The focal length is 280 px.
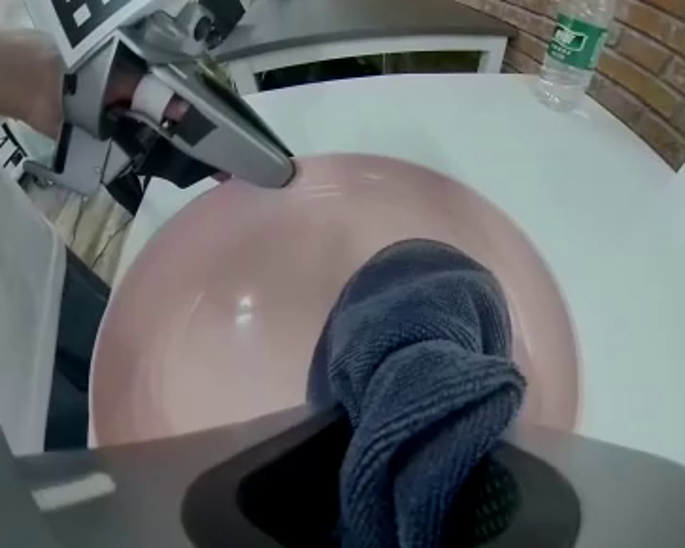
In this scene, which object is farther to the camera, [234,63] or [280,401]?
[234,63]

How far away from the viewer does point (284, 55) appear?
1.875 feet

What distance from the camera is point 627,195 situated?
0.620 feet

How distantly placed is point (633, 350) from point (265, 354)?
0.233 meters

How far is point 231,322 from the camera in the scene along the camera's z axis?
0.177m

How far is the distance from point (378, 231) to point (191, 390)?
0.507 feet

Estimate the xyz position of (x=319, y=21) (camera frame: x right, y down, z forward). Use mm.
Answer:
(-85, -676, 618)

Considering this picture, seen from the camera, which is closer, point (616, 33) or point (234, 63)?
point (616, 33)

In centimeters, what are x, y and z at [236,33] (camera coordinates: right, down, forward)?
(-33.3, -68.8, 66.5)

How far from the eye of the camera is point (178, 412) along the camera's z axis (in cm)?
15.1

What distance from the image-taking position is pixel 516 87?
308mm

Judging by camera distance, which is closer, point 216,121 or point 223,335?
point 216,121

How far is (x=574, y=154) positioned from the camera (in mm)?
225

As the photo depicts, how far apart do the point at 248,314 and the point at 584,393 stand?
0.207 metres

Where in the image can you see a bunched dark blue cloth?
(416, 352)

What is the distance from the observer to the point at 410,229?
18.8 centimetres

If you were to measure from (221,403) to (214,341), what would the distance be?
3.8 cm

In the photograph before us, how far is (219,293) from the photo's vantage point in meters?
0.187
